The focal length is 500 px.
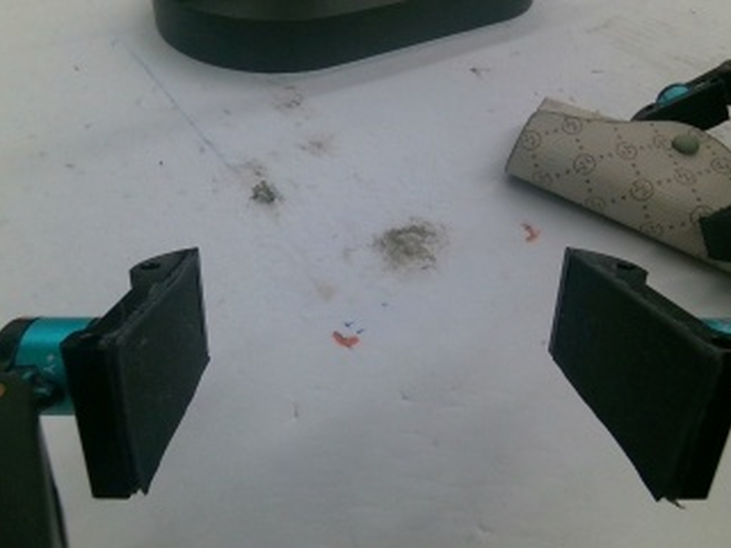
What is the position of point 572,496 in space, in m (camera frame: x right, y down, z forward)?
(0.061, 0.066, 0.149)

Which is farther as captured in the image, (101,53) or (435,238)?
(101,53)

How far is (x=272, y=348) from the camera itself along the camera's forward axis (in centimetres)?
16.9

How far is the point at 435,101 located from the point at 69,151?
0.191 m

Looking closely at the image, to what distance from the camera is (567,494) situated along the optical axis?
15.0cm

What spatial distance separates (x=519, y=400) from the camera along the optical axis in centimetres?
16.8

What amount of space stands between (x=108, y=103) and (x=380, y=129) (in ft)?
0.468

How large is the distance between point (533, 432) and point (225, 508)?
97 millimetres

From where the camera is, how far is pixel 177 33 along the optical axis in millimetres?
280

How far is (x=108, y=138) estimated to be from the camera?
232 mm

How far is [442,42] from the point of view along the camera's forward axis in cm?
33.2

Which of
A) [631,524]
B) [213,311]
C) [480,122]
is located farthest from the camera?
[480,122]

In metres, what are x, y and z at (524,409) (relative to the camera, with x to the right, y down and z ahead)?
(0.052, 0.045, 0.165)

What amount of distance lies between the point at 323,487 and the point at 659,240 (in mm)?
176

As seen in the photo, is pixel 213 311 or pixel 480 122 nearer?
pixel 213 311

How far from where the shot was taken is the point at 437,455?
0.499ft

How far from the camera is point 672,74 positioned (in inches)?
13.15
